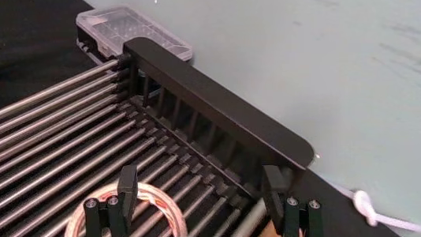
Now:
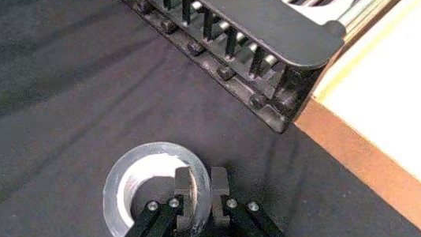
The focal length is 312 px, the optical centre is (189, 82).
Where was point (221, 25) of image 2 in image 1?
out of view
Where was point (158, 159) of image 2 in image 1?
out of view
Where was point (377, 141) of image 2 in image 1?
out of view
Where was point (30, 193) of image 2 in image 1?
out of view
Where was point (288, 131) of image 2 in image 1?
out of view
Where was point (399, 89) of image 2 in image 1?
out of view
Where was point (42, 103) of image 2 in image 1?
out of view
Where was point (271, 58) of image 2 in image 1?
out of view
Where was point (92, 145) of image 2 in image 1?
out of view
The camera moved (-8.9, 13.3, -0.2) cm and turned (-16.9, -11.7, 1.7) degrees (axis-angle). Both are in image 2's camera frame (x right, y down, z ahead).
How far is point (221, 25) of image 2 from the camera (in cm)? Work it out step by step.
In image 1: out of view, so can't triangulate
Depth by eye ~ 25.2 cm
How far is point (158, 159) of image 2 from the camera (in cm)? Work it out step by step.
In image 1: out of view, so can't triangulate
Depth by eye ~ 18.8 cm
